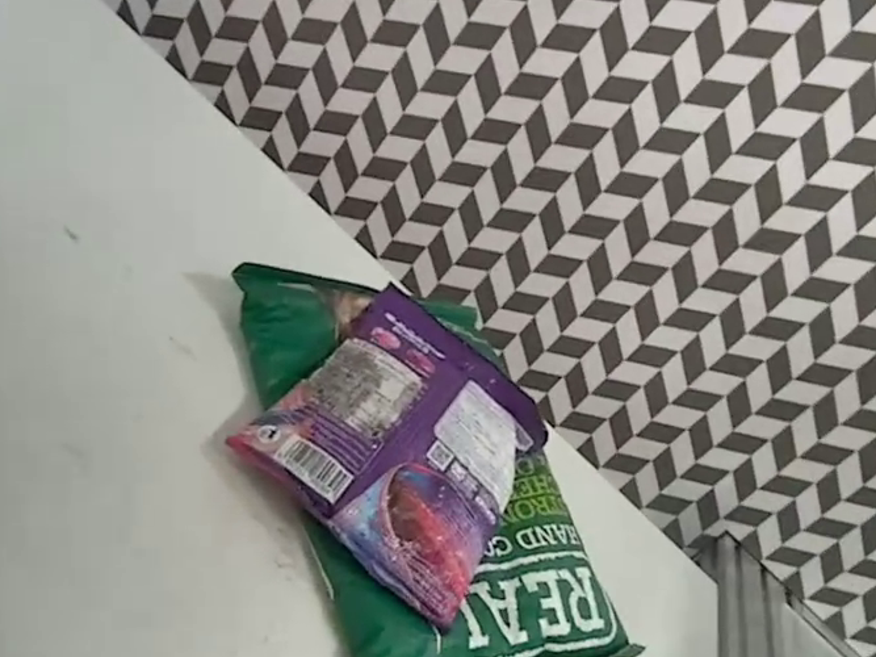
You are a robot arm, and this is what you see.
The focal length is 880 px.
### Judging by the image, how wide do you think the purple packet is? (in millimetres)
117 mm

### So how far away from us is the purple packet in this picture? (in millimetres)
449 mm

